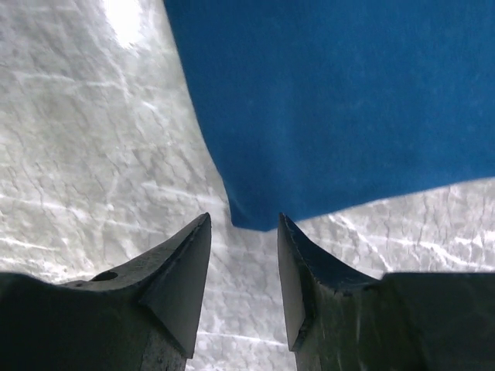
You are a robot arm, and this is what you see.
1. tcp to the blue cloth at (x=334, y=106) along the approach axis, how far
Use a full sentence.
The approach depth from the fingertips to the blue cloth at (x=334, y=106) is about 5.2 cm.
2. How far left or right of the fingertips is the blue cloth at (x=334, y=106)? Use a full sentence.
The side-to-side move that centers the gripper on the blue cloth at (x=334, y=106) is 4.7 cm to the right.
